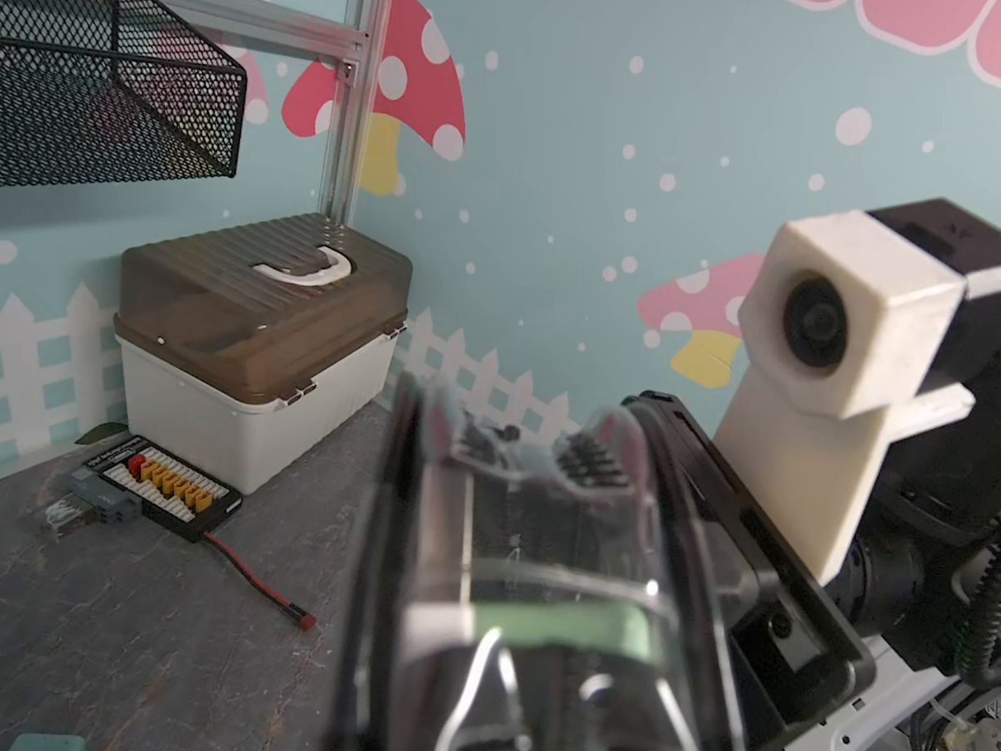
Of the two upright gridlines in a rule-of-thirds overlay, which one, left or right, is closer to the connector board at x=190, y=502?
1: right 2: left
2: left
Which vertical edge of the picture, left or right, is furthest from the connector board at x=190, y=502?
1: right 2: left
1: right
